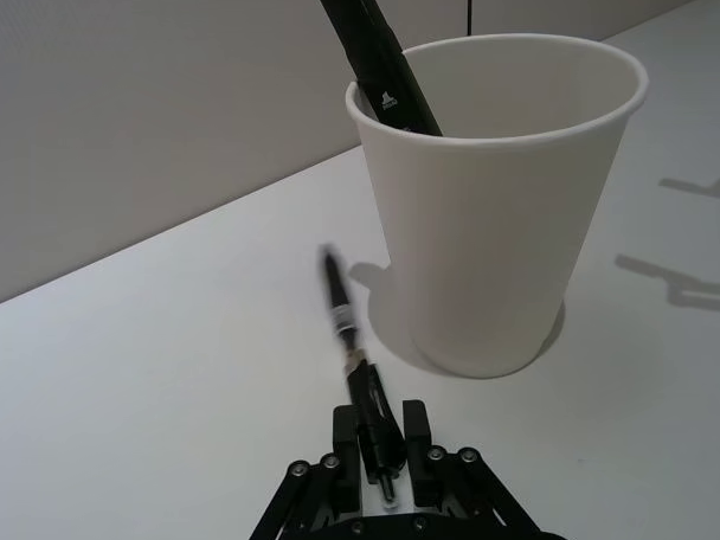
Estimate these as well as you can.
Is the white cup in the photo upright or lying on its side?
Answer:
The white cup is upright.
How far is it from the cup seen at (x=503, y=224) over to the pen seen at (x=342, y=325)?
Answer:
11.7cm
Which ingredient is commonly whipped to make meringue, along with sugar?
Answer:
Egg whites
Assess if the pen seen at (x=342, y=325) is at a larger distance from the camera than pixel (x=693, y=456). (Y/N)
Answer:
Y
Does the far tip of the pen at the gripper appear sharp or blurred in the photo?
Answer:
Blurred
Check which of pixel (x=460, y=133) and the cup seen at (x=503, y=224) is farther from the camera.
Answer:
Pixel (x=460, y=133)
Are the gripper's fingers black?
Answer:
Yes, they are black.
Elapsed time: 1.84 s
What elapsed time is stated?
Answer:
1.84 s
